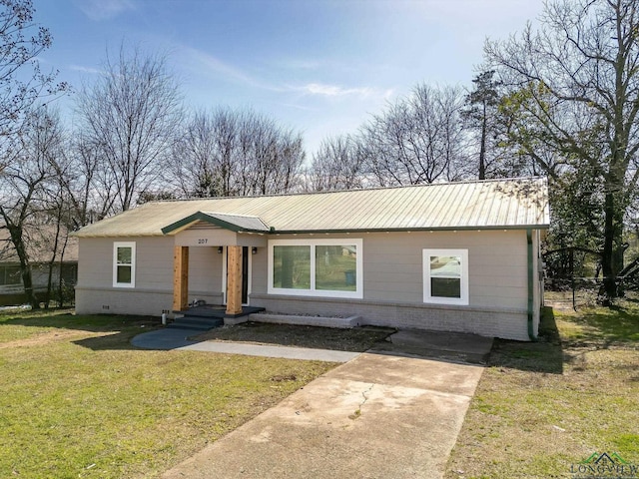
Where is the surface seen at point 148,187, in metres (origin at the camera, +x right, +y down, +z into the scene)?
(-10.51, -3.22, 25.11)

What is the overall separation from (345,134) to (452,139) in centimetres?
777

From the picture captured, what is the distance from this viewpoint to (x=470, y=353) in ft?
26.5

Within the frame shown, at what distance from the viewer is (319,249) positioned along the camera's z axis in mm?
11750

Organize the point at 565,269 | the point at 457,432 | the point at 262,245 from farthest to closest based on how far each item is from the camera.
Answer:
the point at 565,269 > the point at 262,245 > the point at 457,432

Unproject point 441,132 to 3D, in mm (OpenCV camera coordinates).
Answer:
(8124, -7129, 27172)

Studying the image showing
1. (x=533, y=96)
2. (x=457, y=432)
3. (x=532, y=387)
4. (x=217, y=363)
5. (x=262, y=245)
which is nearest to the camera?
(x=457, y=432)

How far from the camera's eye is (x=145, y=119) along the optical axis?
24.0 meters

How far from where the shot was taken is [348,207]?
12867 mm

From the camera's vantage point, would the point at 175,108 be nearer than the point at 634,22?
No

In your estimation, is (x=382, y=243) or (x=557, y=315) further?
(x=557, y=315)

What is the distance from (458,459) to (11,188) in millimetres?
21436

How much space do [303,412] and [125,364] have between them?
162 inches

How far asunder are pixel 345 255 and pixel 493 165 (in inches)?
684

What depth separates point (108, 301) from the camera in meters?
14.6

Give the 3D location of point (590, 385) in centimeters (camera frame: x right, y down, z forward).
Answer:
(406, 219, 612)

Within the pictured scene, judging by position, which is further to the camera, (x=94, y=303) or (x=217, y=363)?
(x=94, y=303)

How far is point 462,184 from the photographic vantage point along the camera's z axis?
12859 mm

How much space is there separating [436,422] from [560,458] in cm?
127

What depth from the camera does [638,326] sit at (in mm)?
11484

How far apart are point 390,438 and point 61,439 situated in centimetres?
341

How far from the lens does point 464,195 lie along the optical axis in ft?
38.6

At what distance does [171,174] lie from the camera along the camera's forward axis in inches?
1095
